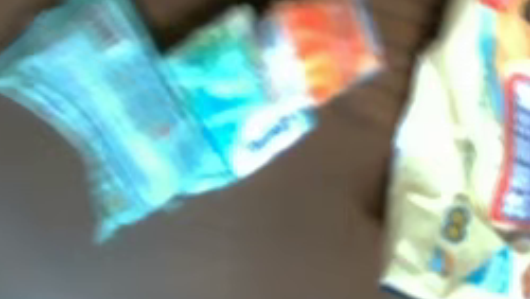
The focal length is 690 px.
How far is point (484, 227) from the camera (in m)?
0.364
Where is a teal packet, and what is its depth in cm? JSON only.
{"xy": [77, 71], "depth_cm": 32.1}
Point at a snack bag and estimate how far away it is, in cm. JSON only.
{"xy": [516, 71], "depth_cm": 36.5}
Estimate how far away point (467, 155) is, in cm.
36.6
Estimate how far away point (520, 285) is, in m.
0.369
